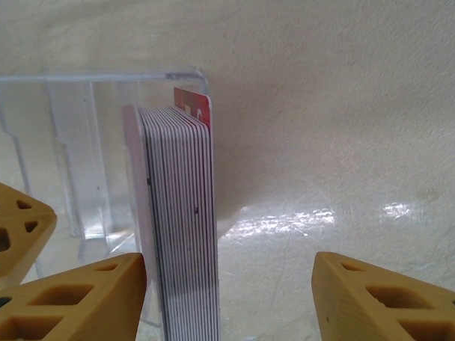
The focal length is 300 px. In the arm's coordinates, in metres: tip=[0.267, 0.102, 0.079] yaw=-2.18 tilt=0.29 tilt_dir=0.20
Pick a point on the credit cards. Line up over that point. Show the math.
Credit cards: pixel (181, 228)
Going straight down, the gripper lands at: (229, 265)
Gap right in the image ≈ -0.010 m
Gap up in the image ≈ 0.018 m
Image right, in the arm's axes = (cos(yaw), sin(yaw)) = (cos(-2.18), sin(-2.18)) = (-0.572, -0.820)
Image up, in the arm's axes = (-sin(yaw), cos(yaw)) = (0.820, -0.572)
Move = gap right * image right + gap up * image up = -0.010 * (-0.572, -0.820) + 0.018 * (0.820, -0.572) = (0.020, -0.002) m
Goal = tip + move = (0.267, 0.102) + (0.020, -0.002) = (0.287, 0.100) m
Distance to move = sqrt(0.020^2 + (-0.002)^2) = 0.02010 m
Lined up before moving (within 0.02 m)? 0.02010 >= 0.02, so no
